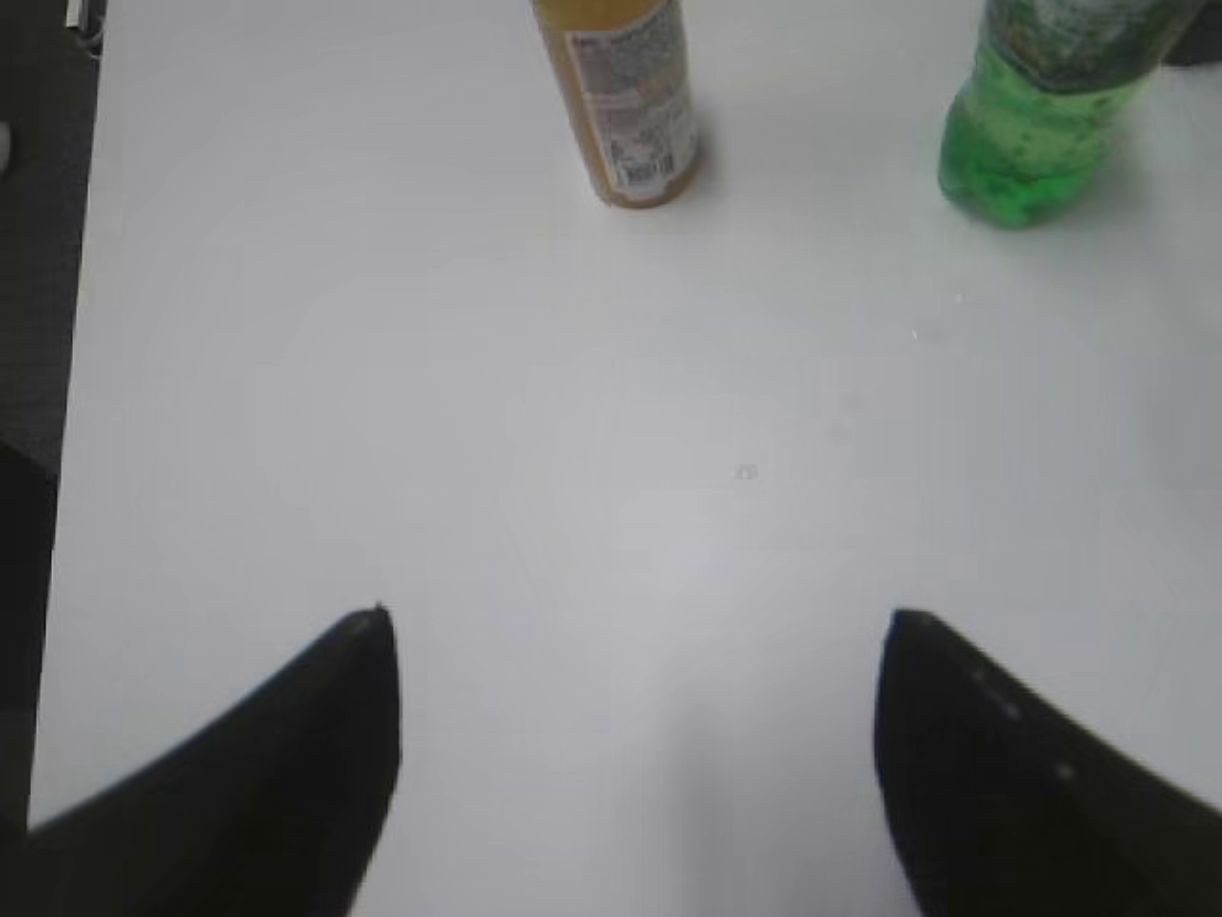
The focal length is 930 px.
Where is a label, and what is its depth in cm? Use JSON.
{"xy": [631, 67], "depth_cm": 32.0}
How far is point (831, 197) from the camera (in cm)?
40.9
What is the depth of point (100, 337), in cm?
44.7
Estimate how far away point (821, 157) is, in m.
0.416
